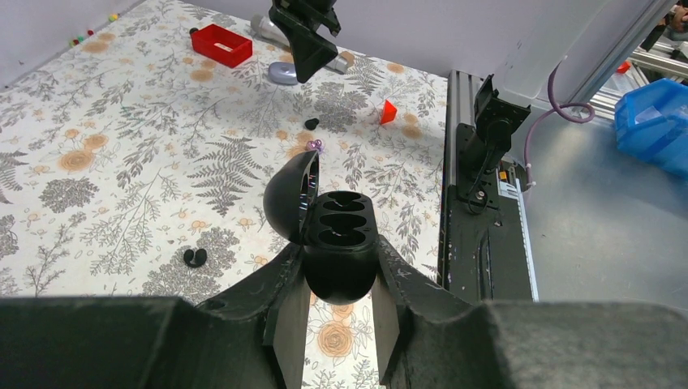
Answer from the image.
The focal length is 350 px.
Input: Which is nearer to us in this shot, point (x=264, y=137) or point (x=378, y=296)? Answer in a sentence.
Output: Point (x=378, y=296) is nearer the lens.
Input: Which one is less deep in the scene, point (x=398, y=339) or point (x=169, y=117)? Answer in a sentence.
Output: The closer one is point (x=398, y=339).
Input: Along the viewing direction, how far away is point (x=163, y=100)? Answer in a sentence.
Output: Its depth is about 58.3 centimeters.
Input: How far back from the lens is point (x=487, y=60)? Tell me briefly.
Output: 79.7 centimeters, roughly.
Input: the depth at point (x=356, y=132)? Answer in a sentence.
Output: It's 62.3 centimeters away.
